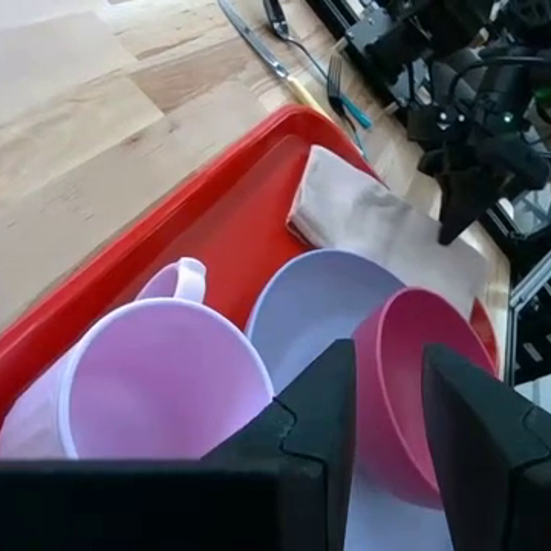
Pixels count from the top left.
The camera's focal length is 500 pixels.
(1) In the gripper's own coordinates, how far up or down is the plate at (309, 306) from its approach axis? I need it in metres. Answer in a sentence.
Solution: For the arm to point straight at the plate at (309, 306), its up/down shift in the end effector's frame is 0.094 metres down.
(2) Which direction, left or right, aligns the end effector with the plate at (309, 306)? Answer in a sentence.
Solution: The side of the gripper that the plate at (309, 306) is on is the left.
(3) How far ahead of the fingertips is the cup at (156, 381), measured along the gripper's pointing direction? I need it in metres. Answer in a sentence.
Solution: Counting only the direction the gripper points, the cup at (156, 381) is ahead of the jaw tips by 0.115 metres.
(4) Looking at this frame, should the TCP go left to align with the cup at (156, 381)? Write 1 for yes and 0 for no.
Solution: 1
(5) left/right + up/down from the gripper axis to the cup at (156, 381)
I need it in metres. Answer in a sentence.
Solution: The alignment correction needed for the cup at (156, 381) in the gripper's frame is 0.106 metres left and 0.075 metres down.
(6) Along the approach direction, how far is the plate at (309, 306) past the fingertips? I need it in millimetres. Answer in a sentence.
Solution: The approach-axis offset between the TCP and the plate at (309, 306) is 253 millimetres.
